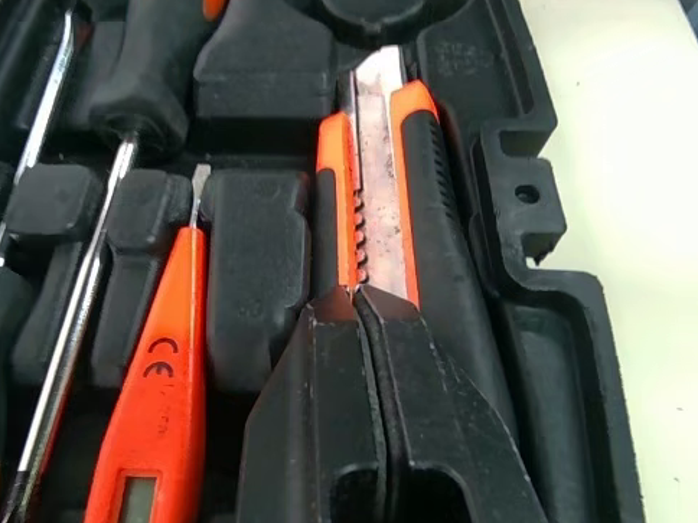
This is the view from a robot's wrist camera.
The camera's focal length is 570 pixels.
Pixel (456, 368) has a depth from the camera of 7.6 cm.
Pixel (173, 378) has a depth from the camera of 9.9 cm.
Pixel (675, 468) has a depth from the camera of 10.8 cm.
